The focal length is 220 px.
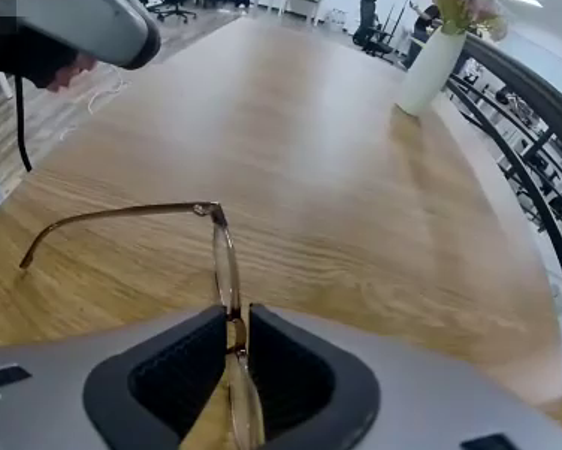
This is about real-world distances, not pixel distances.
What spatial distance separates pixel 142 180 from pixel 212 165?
2.56 inches

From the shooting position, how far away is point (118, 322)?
0.112m

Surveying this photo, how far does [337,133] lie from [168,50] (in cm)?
267.0

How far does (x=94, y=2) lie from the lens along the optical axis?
4.0cm

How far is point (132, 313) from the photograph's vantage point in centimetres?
11.7

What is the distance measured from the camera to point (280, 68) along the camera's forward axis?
363 mm

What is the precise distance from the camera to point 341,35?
3781 millimetres

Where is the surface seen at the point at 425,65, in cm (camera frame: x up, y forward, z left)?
(28.9, 34.4, -29.1)

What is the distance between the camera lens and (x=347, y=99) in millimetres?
362

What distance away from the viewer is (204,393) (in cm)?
8.7

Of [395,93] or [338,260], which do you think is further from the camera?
[395,93]

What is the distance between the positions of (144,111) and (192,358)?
25.5 cm

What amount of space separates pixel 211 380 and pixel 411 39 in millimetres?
4557

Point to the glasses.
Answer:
(223, 260)

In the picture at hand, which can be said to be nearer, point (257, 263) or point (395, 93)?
point (257, 263)

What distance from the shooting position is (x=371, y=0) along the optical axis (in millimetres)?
2156

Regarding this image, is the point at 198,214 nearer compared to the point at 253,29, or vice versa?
the point at 198,214

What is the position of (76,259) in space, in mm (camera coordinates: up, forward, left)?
(-29, 117, 138)
